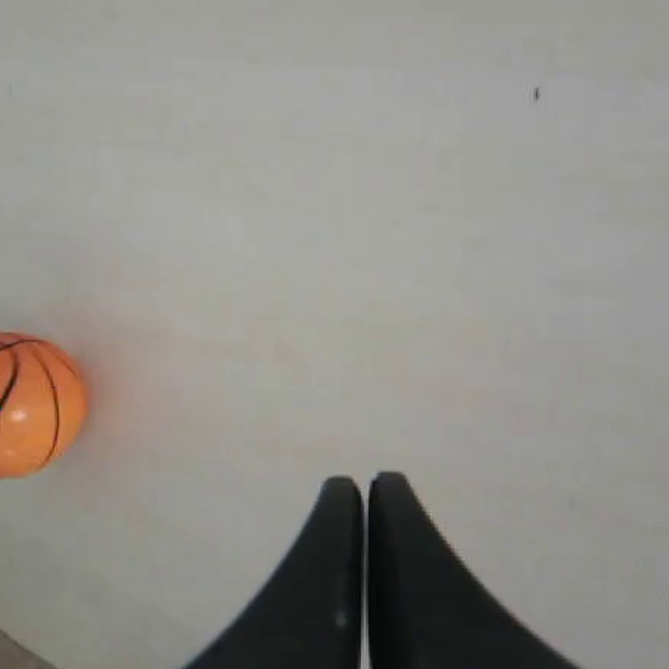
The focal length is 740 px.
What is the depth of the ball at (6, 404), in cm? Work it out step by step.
Real size ≈ 5.9 cm
Endpoints: (6, 332), (6, 476)
Size in pixels = 476 - 332 = 144 px
Depth = focal length × real size / size in pixels = 740 × 5.9 / 144 = 30.3 cm
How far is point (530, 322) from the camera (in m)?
0.24
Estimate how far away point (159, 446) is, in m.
0.32
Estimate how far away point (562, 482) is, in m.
0.23
